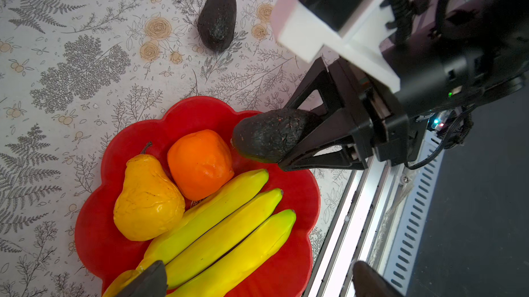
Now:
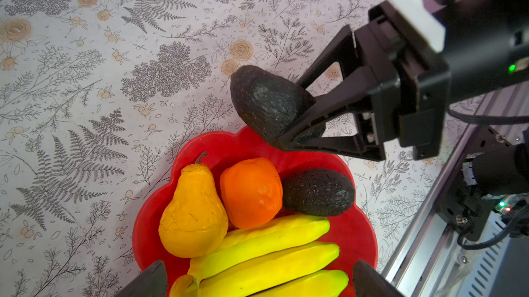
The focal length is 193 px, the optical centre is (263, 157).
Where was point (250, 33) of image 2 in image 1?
[164, 8]
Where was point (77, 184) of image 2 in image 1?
[13, 213]
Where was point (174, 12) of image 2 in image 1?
[71, 2]
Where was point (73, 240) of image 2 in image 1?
[25, 268]
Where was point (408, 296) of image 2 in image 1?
[362, 224]
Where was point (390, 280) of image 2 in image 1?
[344, 215]
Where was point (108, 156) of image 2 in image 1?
[39, 176]
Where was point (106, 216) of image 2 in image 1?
[53, 235]
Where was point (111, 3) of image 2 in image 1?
out of view
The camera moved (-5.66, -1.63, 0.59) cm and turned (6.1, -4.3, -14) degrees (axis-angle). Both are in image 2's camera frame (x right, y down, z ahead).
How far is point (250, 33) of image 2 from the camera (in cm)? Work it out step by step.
Same point in image 1: (164, 8)
Lens distortion: small, but non-square pixels can throw off triangulation
Depth ≈ 33.1 cm
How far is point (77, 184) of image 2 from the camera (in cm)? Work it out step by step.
Same point in image 1: (13, 213)
Lens distortion: small
Without the rotation = (13, 213) rotated by (-6.1, 4.3, 14) degrees = (37, 173)
Shift in x = 37 - 77 = -40 px
Pixels from centre = 37 - 263 = -226 px
Depth = (focal length × move right - pixels from centre × move ahead) / shift = (193 × (-5.66) - (-226) × 0.59) / (-40) = (-1092.38 - (-133.34)) / (-40) = -959.04 / (-40) = 24.0 cm
